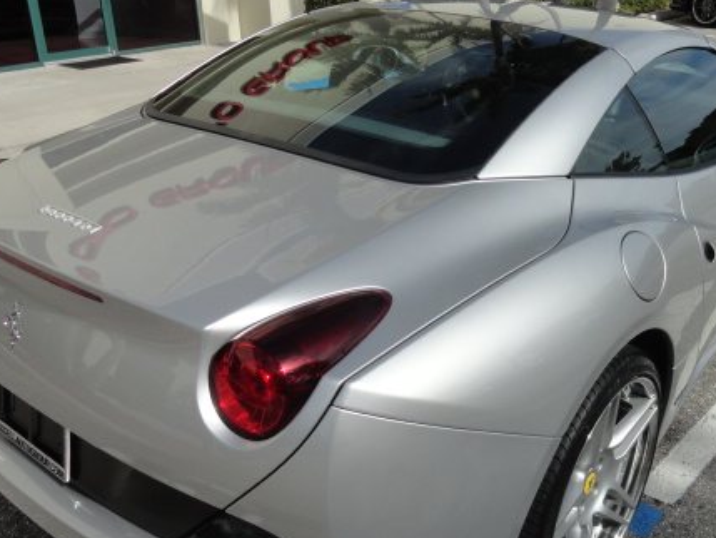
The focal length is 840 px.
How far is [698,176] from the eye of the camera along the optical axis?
258cm

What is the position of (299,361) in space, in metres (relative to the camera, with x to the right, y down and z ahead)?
(-0.11, 0.18, 1.59)

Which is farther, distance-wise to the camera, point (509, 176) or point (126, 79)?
point (126, 79)

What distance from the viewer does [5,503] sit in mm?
2657

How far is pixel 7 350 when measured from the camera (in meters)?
1.93

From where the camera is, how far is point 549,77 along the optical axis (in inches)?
95.5

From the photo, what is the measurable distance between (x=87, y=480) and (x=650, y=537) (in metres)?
1.70

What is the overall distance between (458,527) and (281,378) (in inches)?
19.5

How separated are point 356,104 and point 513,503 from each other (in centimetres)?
127

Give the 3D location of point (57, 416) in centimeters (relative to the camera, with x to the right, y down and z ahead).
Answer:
(-65, 32, 184)

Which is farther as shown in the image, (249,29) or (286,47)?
(249,29)

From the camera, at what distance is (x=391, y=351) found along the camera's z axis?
161cm

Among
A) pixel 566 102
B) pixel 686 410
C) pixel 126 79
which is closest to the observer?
pixel 566 102

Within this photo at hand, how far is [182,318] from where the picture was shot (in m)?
1.64

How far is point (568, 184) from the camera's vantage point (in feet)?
7.15

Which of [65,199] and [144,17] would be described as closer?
[65,199]

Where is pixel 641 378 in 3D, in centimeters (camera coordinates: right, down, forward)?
(77, 30, 222)

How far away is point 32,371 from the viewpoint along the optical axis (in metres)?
1.87

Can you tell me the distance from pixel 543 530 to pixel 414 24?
1.78 metres

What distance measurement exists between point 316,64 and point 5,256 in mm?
1252

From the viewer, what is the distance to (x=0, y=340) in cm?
195

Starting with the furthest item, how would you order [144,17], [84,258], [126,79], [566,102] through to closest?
1. [144,17]
2. [126,79]
3. [566,102]
4. [84,258]

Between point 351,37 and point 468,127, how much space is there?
802mm
